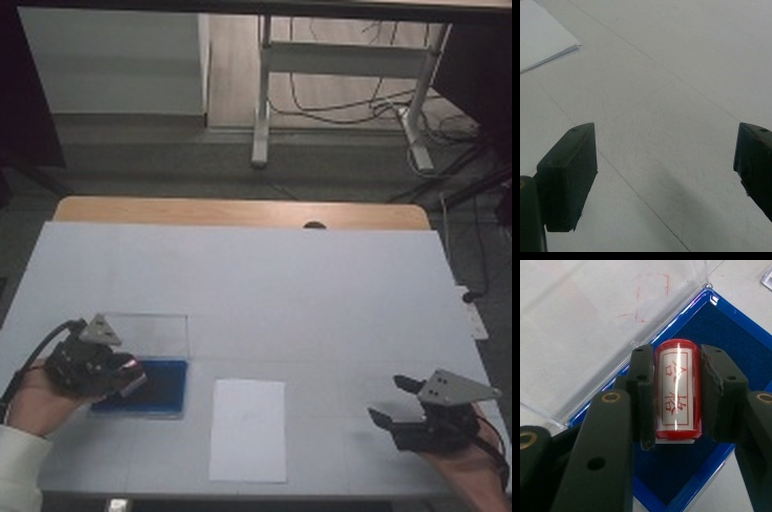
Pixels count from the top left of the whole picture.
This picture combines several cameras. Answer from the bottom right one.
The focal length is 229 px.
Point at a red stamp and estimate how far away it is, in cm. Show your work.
Location: (677, 388)
Edge pixels: (677, 339), (678, 443)
Apparent size = √((678 - 677)² + (443 - 339)²) = 104 px
Physical size ≈ 4.9 cm
Depth = focal length × physical size / apparent size = 229 × 4.9 / 104 = 10.8 cm
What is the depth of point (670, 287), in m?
0.177
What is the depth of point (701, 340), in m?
0.151
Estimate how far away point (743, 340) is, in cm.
15.1
